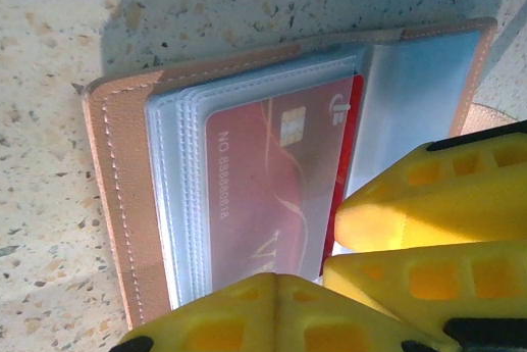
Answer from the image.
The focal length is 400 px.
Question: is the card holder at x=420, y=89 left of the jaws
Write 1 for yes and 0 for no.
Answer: 0

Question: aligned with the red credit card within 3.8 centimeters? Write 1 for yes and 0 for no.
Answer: 1

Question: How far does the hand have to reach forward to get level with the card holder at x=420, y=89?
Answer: 7 centimeters

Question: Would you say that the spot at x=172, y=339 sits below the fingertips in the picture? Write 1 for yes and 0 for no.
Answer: 1

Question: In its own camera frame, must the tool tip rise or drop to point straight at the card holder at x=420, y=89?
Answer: up

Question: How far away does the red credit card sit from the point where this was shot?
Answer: 11 centimeters

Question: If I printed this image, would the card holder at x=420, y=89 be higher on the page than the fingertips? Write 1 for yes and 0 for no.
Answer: 1

